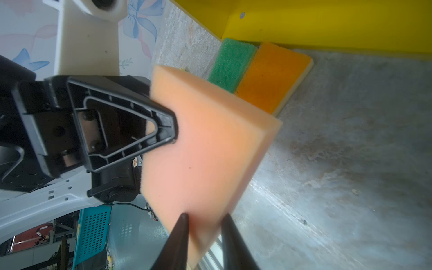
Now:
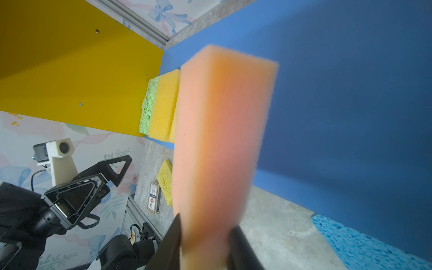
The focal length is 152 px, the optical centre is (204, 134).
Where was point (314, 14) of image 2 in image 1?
out of view
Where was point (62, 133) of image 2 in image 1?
[32, 6]
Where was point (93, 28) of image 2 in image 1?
out of view
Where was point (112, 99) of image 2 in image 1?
out of view
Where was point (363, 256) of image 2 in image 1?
out of view
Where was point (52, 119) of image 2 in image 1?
out of view
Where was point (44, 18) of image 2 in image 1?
out of view
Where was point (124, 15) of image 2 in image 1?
out of view
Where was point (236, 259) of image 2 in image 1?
on the gripper
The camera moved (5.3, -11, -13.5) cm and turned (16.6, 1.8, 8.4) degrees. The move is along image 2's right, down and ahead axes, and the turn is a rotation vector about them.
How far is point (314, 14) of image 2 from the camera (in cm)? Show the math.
Same point in image 1: out of view, so can't triangulate
Estimated depth ≈ 13.4 cm
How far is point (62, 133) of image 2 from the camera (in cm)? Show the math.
Same point in image 1: (32, 6)
Lens distortion: small, but non-square pixels can throw off triangulation
Estimated depth ≈ 53.9 cm
